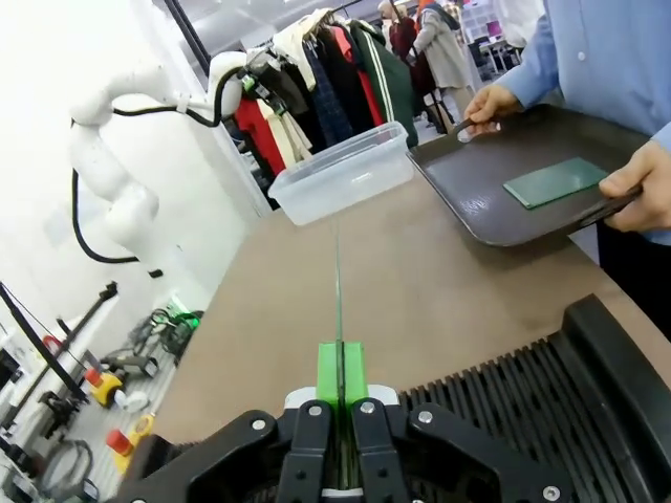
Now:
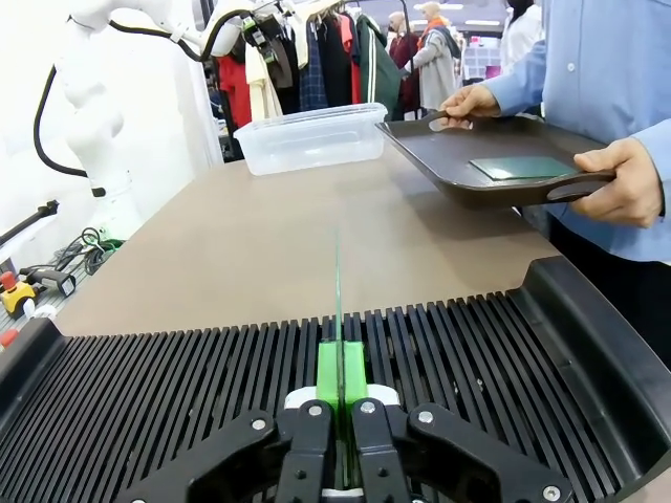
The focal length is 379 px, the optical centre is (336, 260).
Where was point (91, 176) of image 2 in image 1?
[143, 260]
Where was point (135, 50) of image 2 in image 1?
[147, 116]
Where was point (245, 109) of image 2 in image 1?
[271, 144]
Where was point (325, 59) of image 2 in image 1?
[331, 74]
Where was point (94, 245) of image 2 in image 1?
[166, 323]
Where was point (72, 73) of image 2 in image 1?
[95, 172]
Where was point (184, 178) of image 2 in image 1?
[230, 223]
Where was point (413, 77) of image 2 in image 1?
[420, 60]
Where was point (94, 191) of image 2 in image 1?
[151, 273]
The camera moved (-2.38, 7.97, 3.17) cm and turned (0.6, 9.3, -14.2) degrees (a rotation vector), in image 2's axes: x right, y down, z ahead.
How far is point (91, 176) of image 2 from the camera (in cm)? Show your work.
In image 1: (143, 260)
Lens distortion: too large to triangulate
Depth ≈ 81.9 cm
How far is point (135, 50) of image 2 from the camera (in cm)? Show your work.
In image 1: (147, 116)
Lens distortion: too large to triangulate
Depth ≈ 158.7 cm
